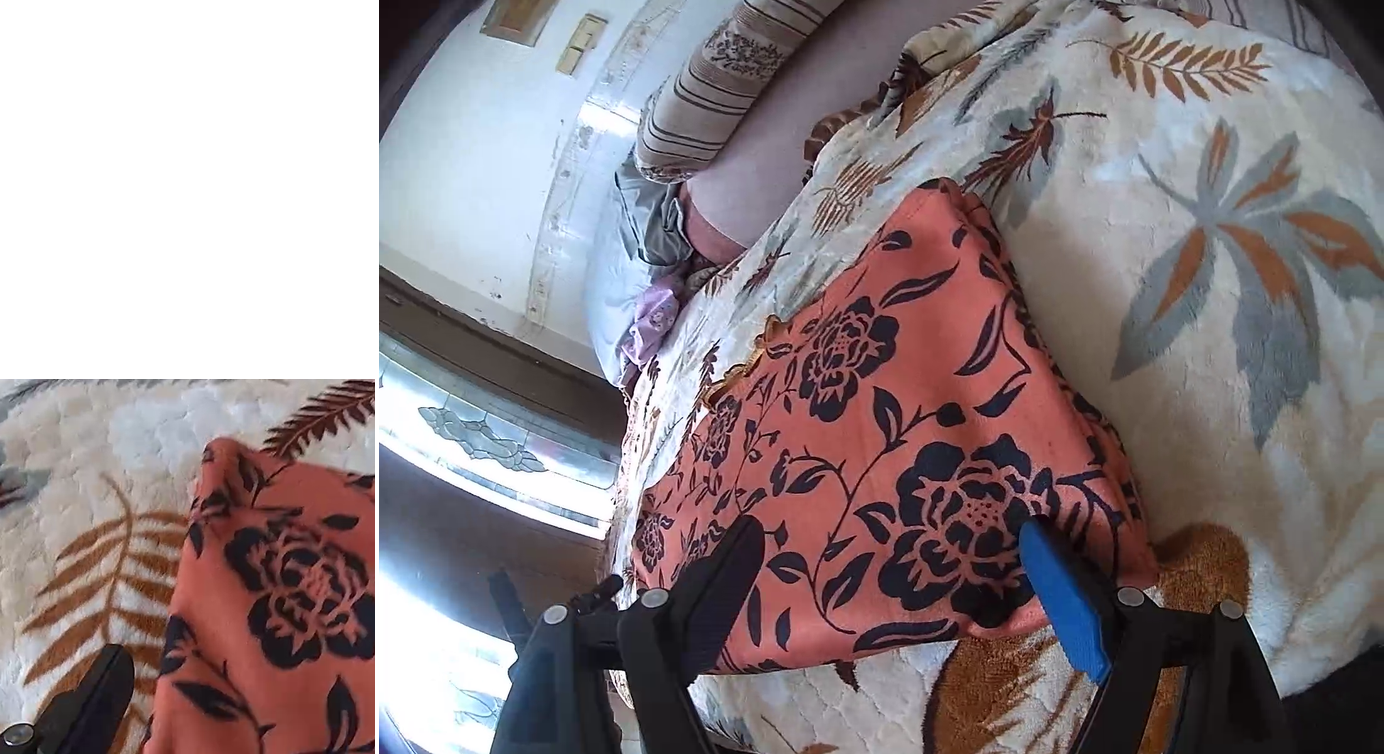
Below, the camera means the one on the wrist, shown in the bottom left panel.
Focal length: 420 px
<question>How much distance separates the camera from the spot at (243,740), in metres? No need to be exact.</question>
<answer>I'd estimate 0.15 m.</answer>
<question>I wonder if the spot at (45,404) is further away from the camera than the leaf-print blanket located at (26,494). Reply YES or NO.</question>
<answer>YES</answer>
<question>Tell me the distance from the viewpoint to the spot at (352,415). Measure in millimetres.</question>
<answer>It's roughly 295 mm from the lens.</answer>
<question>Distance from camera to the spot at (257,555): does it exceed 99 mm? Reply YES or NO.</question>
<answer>YES</answer>
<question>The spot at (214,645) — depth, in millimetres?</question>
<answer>The camera is 170 mm from the spot at (214,645).</answer>
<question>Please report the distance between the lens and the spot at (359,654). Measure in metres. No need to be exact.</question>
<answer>Somewhere near 0.17 m.</answer>
